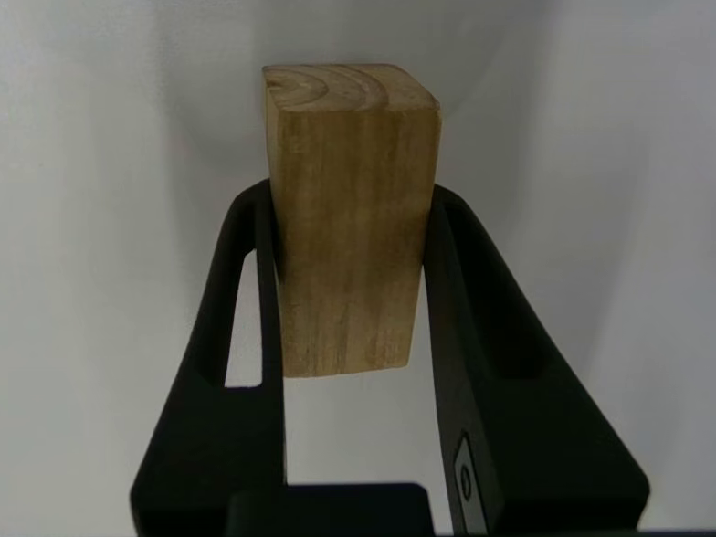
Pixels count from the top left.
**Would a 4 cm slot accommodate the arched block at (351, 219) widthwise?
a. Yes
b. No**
a. Yes

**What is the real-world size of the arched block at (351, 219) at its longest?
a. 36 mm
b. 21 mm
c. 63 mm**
c. 63 mm

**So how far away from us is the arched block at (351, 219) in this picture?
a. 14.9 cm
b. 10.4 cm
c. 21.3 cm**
b. 10.4 cm

